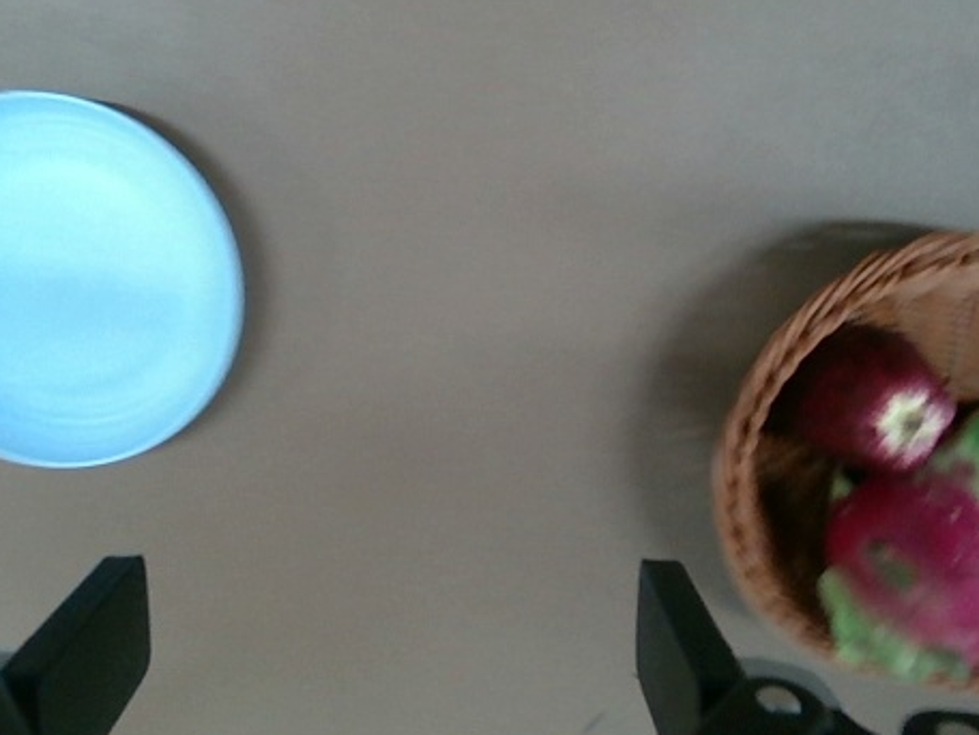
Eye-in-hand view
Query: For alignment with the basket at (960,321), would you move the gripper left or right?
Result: Right for the basket at (960,321).
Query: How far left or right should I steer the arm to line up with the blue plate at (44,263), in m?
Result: Roughly 0.206 metres to the left.
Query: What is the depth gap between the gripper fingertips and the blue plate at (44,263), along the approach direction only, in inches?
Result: 11.3 inches ahead.
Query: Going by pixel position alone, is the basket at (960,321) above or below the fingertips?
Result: The basket at (960,321) appears above the fingertips in the photo.
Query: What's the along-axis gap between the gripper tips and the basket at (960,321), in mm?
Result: 297 millimetres.
